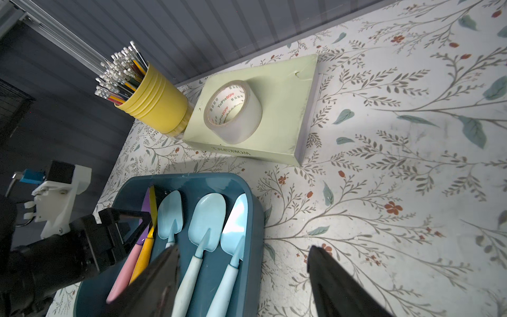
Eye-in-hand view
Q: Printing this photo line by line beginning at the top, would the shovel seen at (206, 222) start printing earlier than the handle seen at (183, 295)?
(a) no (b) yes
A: (b) yes
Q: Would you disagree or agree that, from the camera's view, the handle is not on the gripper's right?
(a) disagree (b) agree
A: (b) agree
